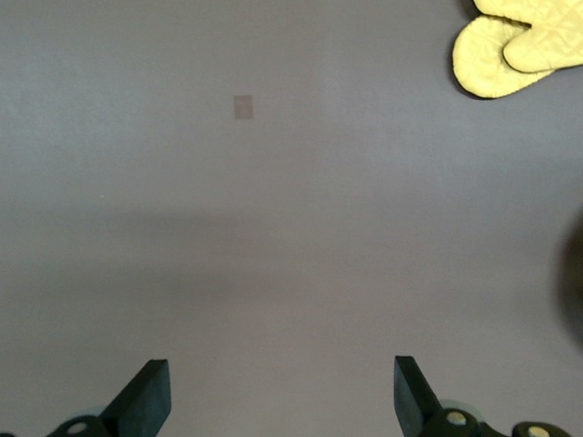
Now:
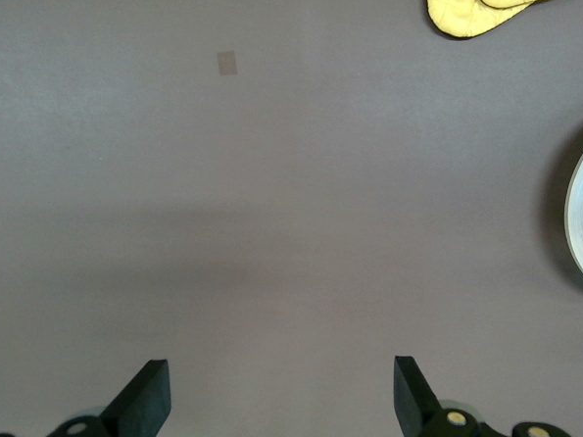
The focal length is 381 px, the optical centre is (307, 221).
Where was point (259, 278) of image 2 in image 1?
[260, 331]
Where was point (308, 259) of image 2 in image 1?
[314, 313]
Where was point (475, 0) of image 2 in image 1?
[501, 63]
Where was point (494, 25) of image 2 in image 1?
[518, 88]
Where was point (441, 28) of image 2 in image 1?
[465, 88]
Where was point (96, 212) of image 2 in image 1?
[92, 251]
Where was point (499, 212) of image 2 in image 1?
[515, 275]
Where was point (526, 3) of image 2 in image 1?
[552, 69]
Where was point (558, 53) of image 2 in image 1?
[581, 119]
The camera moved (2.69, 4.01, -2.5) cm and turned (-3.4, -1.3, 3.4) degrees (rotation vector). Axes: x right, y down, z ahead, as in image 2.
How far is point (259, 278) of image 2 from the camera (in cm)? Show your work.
Match in image 1: (260, 331)
Lens distortion: small
Corrected for the turn = (260, 331) rotated by (3.4, 1.3, -3.4) degrees = (275, 309)
Shift in y = 309 - 278 = 31 px
Pixels from centre = 309 - 221 = 88 px
Depth = (focal length * move down - pixels from centre * move ahead) / shift = (381 * 4.01 - 88 * (-2.5)) / 31 = (1527.81 - (-220)) / 31 = 1747.81 / 31 = 56.4 cm
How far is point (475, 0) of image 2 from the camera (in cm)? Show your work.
Match in image 1: (501, 63)
Lens distortion: small
Corrected for the turn = (501, 63) rotated by (3.4, 1.3, -3.4) degrees = (507, 22)
Shift in x = 507 - 475 = 32 px
Pixels from centre = 507 - 307 = 200 px
Depth = (focal length * move right - pixels from centre * move ahead) / shift = (381 * 2.69 - 200 * (-2.5)) / 32 = (1024.89 - (-500)) / 32 = 1524.89 / 32 = 47.7 cm
